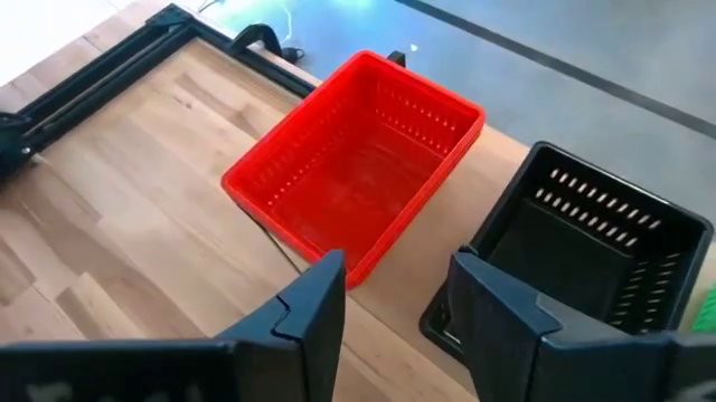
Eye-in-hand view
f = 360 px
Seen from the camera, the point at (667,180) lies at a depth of 54 in.
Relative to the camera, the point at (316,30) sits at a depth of 73 in.
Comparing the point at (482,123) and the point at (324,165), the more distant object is the point at (324,165).
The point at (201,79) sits 23 in from the camera.
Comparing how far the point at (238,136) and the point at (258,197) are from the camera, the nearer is the point at (258,197).
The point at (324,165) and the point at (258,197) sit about 3 in from each other.
